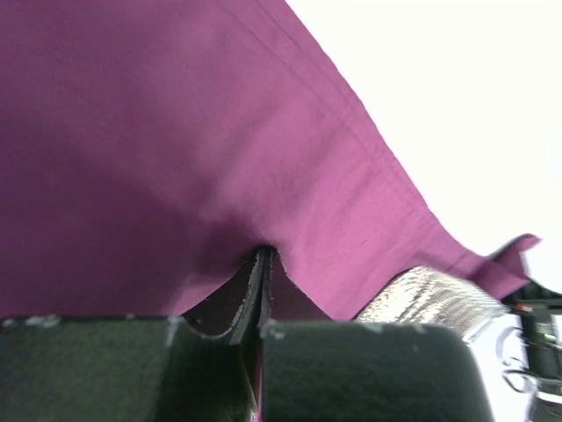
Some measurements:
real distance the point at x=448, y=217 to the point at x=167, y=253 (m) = 0.237
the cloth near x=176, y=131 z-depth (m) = 0.090
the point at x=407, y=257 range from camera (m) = 0.275
